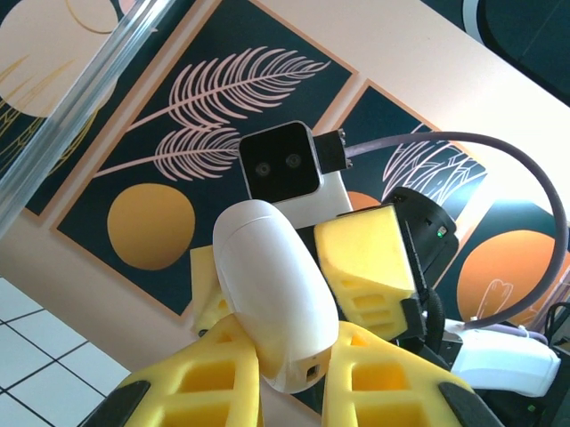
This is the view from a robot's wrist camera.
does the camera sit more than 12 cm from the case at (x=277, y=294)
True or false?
False
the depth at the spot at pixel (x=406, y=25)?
Approximately 74.4 cm
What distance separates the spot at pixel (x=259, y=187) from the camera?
Approximately 19.6 cm
